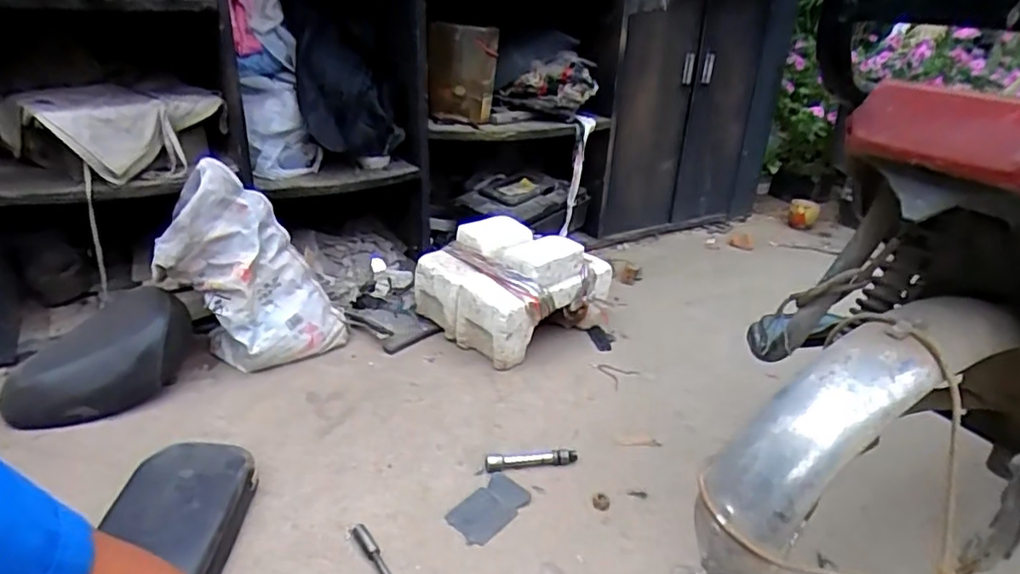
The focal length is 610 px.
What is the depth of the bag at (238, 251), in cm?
104.6
